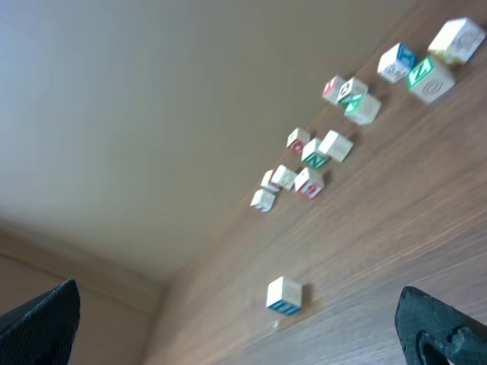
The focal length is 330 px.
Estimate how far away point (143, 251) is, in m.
1.002
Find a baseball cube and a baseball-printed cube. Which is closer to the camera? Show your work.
Baseball cube: pixel (309, 184), depth ≈ 46.8 cm
Baseball-printed cube: pixel (398, 60), depth ≈ 40.4 cm
Comparison: 40.4 < 46.8
Closer to the camera: baseball-printed cube
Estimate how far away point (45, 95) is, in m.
0.677
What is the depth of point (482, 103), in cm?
28.8
